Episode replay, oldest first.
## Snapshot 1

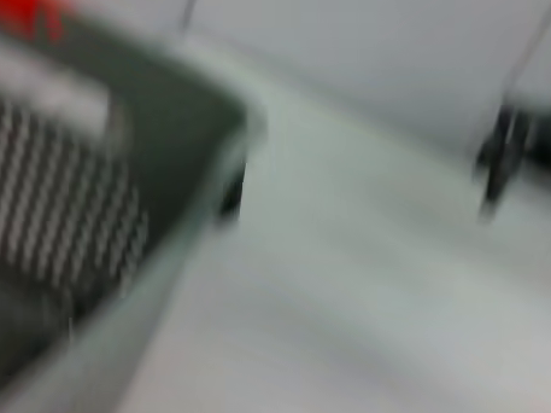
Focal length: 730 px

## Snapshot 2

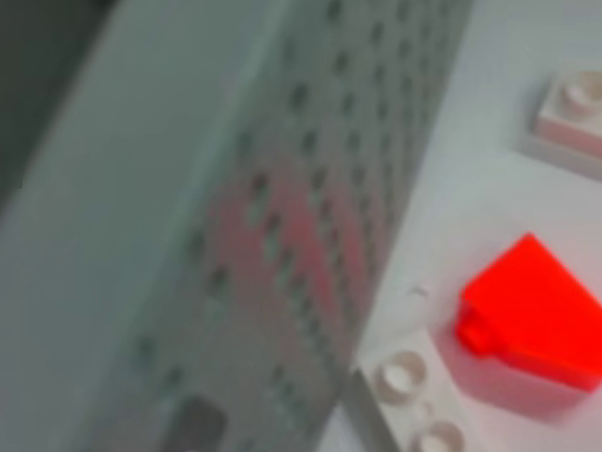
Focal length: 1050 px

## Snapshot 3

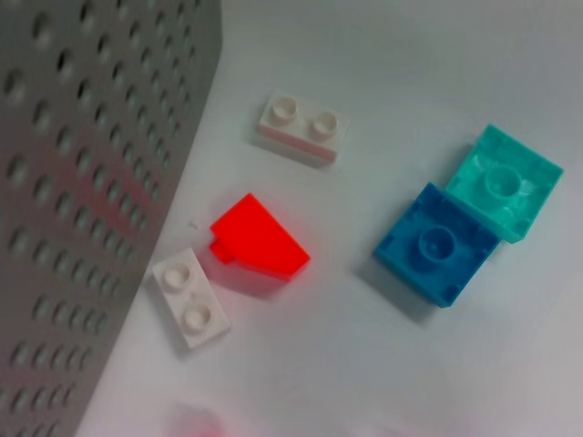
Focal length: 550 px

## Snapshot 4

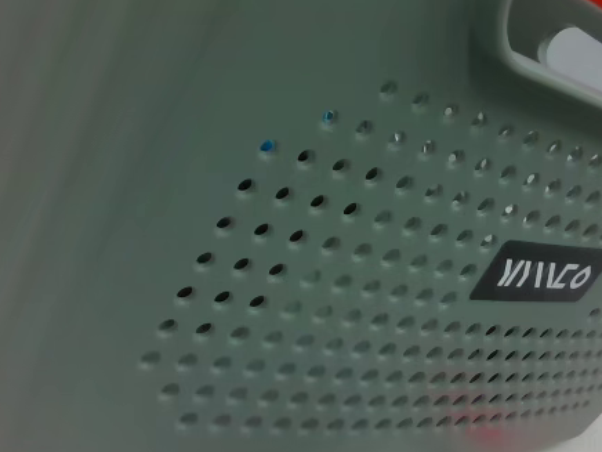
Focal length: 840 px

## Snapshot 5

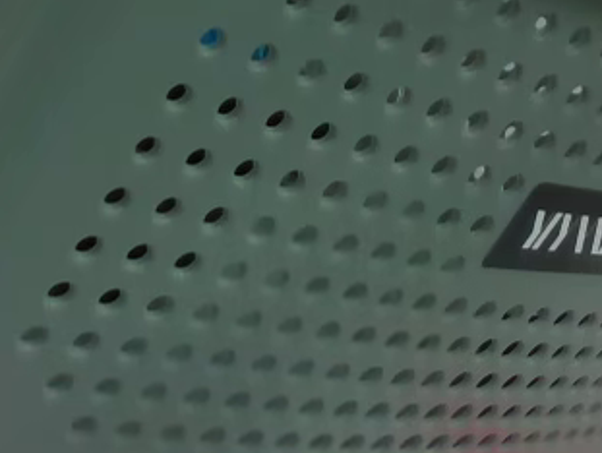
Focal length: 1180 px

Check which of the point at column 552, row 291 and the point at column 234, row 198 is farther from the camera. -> the point at column 552, row 291
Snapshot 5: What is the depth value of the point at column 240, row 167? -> 0.192 m
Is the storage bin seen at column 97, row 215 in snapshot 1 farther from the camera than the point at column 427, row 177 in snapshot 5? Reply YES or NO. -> YES
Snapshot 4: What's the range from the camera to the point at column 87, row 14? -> 0.150 m
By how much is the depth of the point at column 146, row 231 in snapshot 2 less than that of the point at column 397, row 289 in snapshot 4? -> 0.160 m
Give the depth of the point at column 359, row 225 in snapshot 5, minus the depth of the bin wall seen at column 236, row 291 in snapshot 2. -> 0.111 m
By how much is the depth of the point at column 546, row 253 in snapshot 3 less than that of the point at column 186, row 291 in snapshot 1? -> 0.299 m
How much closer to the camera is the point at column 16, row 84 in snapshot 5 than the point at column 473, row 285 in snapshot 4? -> 0.077 m
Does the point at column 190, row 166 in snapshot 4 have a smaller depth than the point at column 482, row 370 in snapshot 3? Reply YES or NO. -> YES
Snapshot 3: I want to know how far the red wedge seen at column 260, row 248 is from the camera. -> 0.189 m
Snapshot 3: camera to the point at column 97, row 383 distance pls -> 0.191 m
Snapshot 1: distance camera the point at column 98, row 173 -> 0.392 m
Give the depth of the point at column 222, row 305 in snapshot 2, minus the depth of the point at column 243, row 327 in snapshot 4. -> -0.102 m
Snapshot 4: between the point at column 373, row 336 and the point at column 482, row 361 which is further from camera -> the point at column 482, row 361
